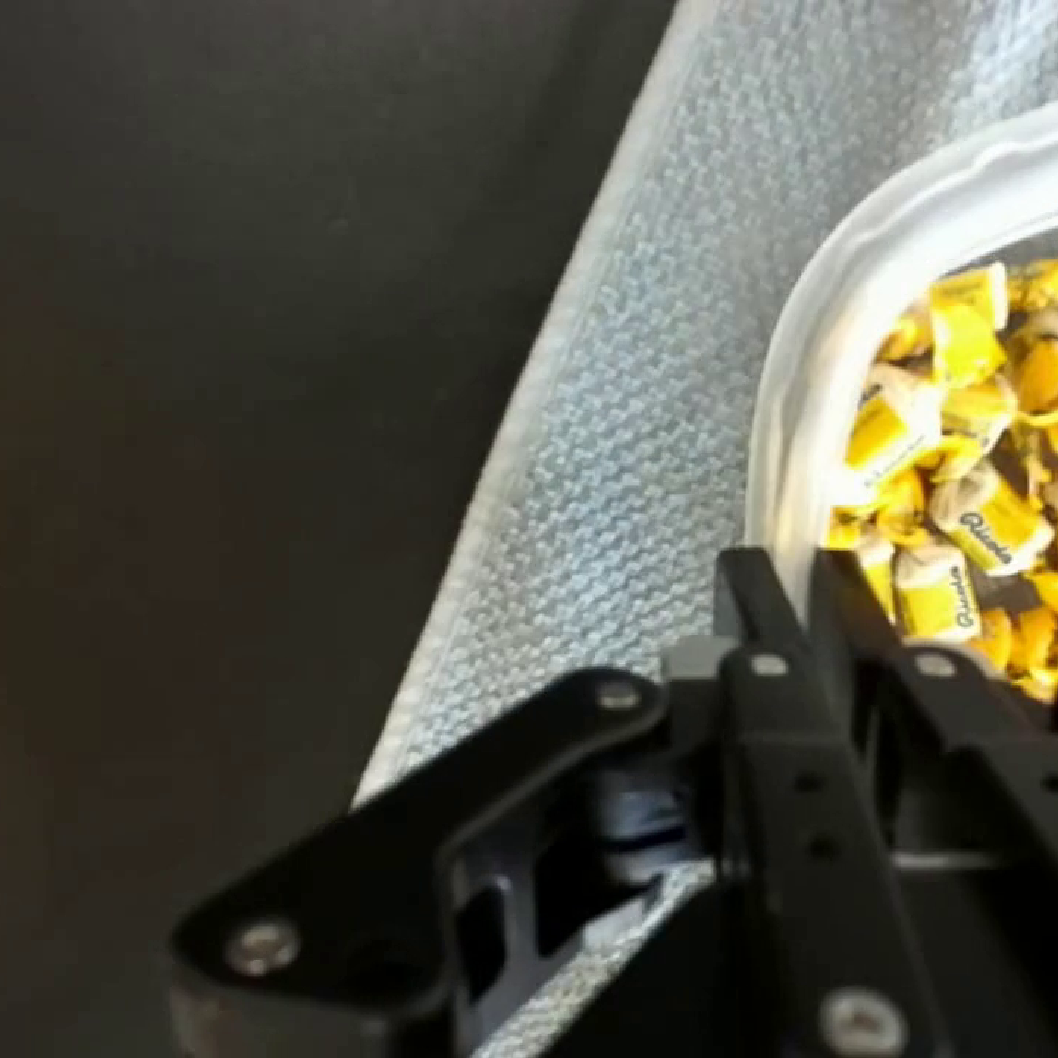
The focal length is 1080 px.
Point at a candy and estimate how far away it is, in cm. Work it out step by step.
Pixel: (983, 512)
Endpoints: (951, 482), (1032, 565)
Size in pixels = √((1032 − 951)² + (565 − 482)²) = 116 px
Real size ≈ 2.3 cm
Distance from the camera = focal length × real size ÷ size in pixels = 1080 × 2.3 ÷ 116 = 21.4 cm
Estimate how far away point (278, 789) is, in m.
0.245
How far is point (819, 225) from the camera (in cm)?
20.8
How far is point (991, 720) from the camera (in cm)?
11.5
